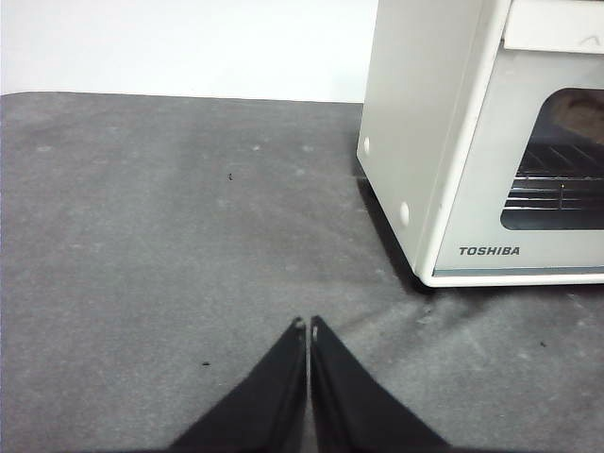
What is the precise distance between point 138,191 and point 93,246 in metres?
0.093

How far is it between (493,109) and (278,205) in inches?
9.09

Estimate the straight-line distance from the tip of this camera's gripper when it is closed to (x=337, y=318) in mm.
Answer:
171

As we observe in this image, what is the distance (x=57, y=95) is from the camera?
0.632 metres

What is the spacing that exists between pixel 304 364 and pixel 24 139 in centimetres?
53.5

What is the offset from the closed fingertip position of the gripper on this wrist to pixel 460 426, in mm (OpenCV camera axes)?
(79, 77, 106)

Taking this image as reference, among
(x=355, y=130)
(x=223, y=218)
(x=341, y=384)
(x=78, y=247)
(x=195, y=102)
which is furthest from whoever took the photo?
(x=195, y=102)

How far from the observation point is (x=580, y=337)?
291mm

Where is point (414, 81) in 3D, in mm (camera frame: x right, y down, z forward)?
(71, -98, 289)

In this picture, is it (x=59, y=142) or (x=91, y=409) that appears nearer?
(x=91, y=409)

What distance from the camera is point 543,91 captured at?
218mm

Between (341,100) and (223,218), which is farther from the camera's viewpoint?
(341,100)

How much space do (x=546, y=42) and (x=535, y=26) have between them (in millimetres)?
10

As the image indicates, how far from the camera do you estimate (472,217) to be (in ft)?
0.851

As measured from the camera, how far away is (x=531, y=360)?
27.2cm

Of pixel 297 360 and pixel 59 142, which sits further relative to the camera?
pixel 59 142

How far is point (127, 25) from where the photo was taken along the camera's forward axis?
60.5 cm

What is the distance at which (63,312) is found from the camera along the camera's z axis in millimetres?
278

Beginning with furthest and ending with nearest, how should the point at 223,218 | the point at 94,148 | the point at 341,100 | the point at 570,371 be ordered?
the point at 341,100
the point at 94,148
the point at 223,218
the point at 570,371

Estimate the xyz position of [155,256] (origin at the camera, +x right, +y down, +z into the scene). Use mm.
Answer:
(-119, 23, 333)

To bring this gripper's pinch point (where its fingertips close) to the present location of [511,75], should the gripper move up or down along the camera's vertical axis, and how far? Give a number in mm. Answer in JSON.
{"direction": "up", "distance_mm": 104}

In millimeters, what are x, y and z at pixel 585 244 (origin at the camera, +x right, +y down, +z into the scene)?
(182, 12, 283)

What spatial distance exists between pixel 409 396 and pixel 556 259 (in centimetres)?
13.9

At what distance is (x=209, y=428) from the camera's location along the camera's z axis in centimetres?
7.0

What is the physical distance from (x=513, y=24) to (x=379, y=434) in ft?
0.649

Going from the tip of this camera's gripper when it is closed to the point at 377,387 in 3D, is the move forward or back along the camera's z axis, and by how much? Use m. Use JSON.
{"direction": "back", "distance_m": 0.041}

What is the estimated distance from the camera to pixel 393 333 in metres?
0.282
